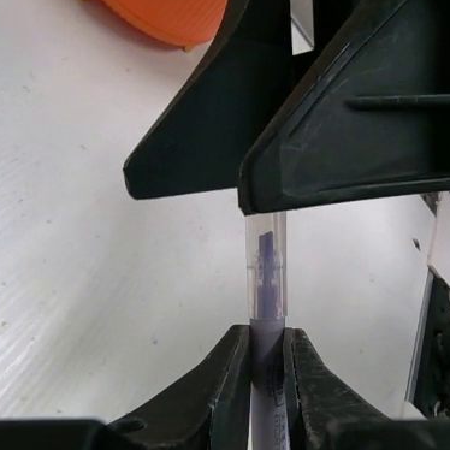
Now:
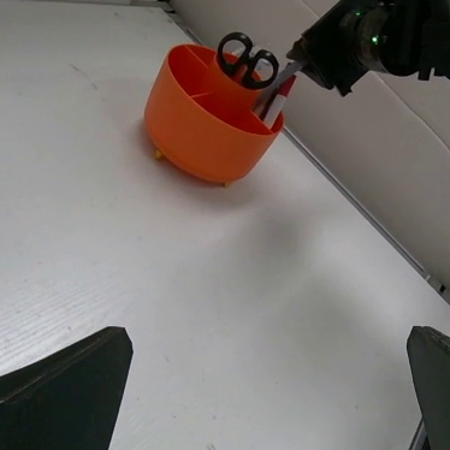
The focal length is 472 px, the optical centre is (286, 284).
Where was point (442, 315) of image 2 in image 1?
[422, 218]
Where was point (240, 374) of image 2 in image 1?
hidden
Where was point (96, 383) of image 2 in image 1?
on the gripper
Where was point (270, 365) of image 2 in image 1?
hidden
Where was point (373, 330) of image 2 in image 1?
[365, 248]
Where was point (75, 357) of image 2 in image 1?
on the gripper
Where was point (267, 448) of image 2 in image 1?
hidden
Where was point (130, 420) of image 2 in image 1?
hidden
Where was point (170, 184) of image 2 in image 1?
[109, 46]
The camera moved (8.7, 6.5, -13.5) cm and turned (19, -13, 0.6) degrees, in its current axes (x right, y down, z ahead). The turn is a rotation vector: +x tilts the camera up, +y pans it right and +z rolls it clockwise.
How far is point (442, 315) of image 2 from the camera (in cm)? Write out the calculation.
In image 1: (422, 218)
Lens distortion: small
Corrected for the turn = (422, 218) rotated by (-19, 13, -0.6) degrees = (551, 376)
Parallax in x = 551 − 442 = 109 px
Pixels from centre = 551 − 286 = 265 px
Depth = (focal length × move right − pixels from centre × move ahead) ÷ parallax = (472 × 8.7 − 265 × (-13.5)) ÷ 109 = (4106.4 − (-3577.5)) ÷ 109 = 7683.9 ÷ 109 = 70.5 cm
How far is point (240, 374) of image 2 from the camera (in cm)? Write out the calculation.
In image 1: hidden, so can't triangulate
Depth by eye ≈ 43.8 cm
